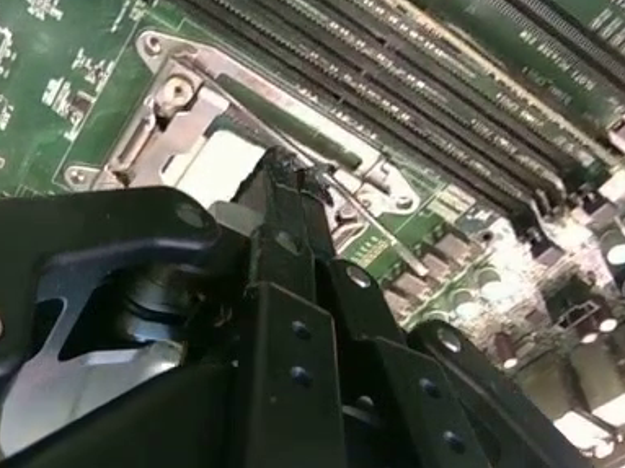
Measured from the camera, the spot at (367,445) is 8.7 cm away.
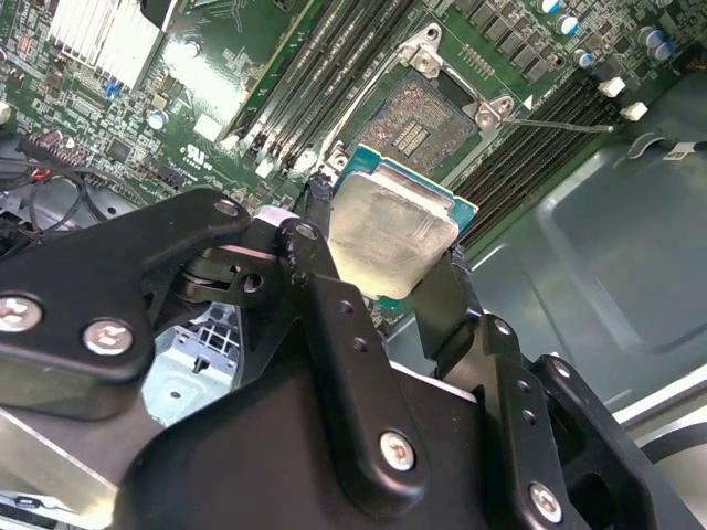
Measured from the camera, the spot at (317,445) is 6.5 cm away.
